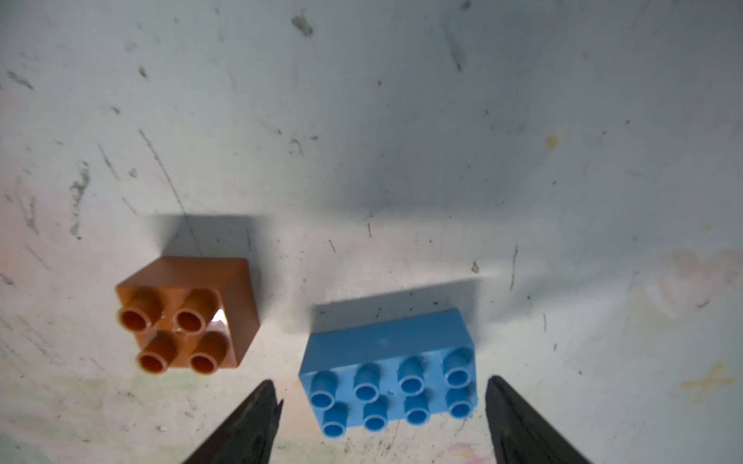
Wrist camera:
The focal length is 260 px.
Q1. I want to know the distance between the gripper fingertips and the light blue brick. Give it in centimeters. Use a full sentence.
A1. From the end effector fingertips to the light blue brick it is 0.5 centimeters.

